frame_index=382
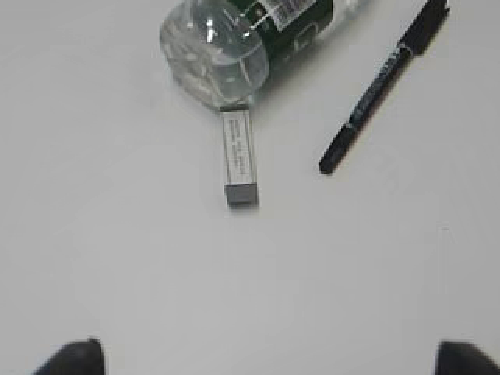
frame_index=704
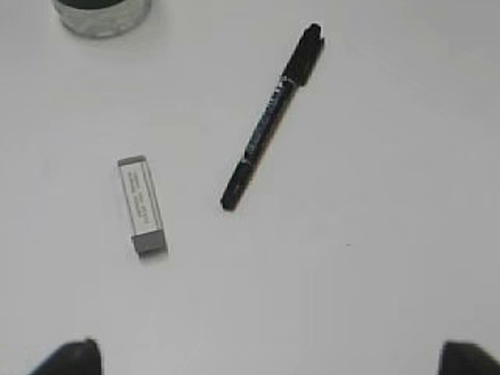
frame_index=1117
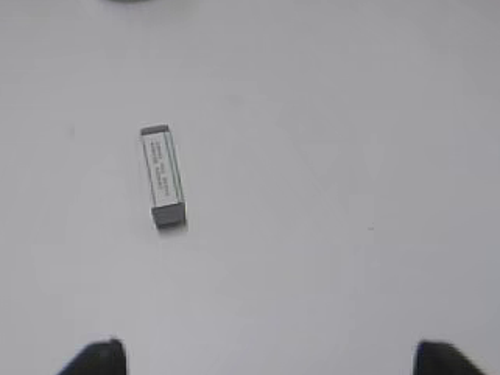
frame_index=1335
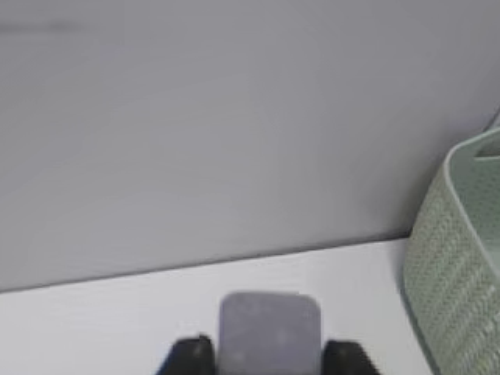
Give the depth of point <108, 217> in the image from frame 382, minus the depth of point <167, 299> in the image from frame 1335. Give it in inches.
-3.2

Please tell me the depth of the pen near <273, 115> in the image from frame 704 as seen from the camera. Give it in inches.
16.4

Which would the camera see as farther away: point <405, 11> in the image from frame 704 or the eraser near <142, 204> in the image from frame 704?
point <405, 11> in the image from frame 704

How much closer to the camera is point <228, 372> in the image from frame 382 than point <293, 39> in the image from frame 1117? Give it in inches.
4.2

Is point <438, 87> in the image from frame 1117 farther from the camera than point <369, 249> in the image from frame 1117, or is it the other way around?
point <438, 87> in the image from frame 1117

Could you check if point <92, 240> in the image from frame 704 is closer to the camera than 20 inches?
Yes

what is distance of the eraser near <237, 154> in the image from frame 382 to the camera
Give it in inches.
14.9

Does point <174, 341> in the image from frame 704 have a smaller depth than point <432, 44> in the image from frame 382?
Yes

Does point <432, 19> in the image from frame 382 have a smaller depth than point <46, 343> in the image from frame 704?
No

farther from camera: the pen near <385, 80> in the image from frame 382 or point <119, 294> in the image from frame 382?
pen near <385, 80> in the image from frame 382

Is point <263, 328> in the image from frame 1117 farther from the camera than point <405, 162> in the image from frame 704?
No

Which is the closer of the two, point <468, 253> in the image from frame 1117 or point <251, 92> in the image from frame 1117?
point <468, 253> in the image from frame 1117

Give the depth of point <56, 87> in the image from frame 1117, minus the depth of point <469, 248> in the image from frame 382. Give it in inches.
2.3

